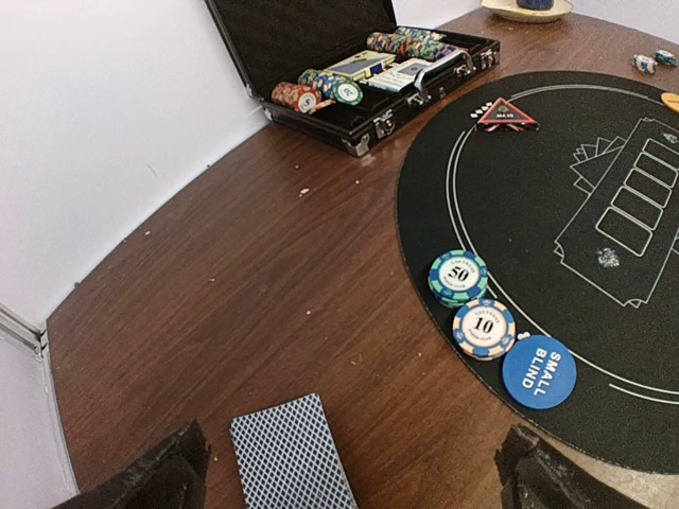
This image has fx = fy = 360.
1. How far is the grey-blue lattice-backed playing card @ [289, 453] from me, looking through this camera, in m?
0.189 meters
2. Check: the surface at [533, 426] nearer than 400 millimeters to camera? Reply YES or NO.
YES
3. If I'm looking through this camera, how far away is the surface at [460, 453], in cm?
18.2 centimeters
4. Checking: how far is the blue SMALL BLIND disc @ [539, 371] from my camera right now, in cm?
19.1 centimeters
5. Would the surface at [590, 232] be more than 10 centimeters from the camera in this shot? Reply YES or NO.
YES
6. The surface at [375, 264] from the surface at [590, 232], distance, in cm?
17.8 centimeters
